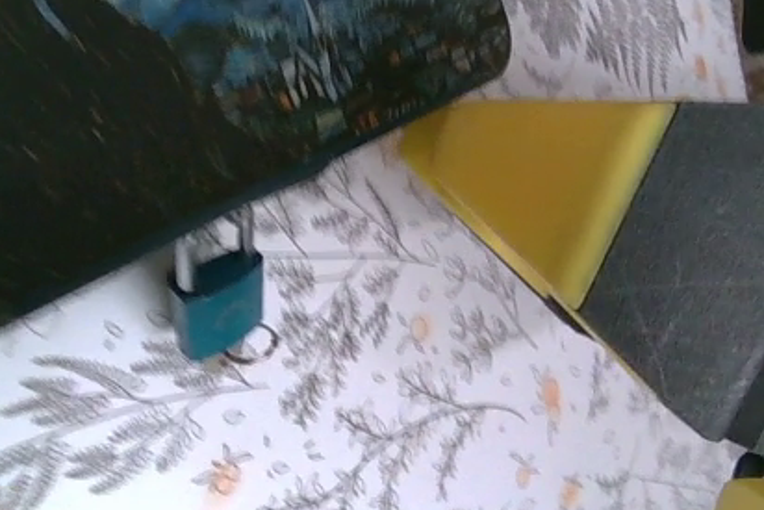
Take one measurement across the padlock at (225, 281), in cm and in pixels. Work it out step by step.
Real size ≈ 2.5 cm
Edges: (169, 294), (263, 274)
Size in pixels = √((263 - 169)² + (294 - 274)²) = 96 px
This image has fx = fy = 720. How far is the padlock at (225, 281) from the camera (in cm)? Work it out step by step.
Distance = focal length · real size / size in pixels = 720 · 2.5 / 96 = 18.8 cm
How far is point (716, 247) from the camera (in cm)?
11.2
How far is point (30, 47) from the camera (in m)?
0.103
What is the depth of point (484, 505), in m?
0.284
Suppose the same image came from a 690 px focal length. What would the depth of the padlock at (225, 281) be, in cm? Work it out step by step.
Distance = focal length · real size / size in pixels = 690 · 2.5 / 96 = 18.0 cm
